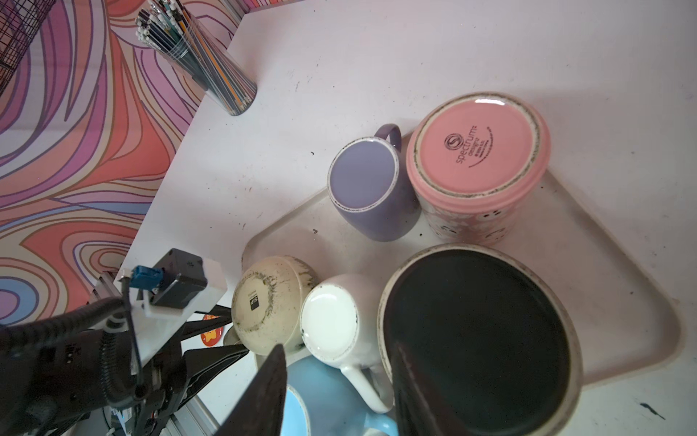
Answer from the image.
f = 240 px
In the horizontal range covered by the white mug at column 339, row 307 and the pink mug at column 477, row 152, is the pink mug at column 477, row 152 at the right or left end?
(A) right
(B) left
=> (A) right
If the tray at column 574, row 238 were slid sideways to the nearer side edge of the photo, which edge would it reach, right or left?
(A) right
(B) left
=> (A) right
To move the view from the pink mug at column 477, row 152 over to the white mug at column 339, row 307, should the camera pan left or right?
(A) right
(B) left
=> (B) left
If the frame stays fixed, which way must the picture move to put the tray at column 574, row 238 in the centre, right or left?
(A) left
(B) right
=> (A) left
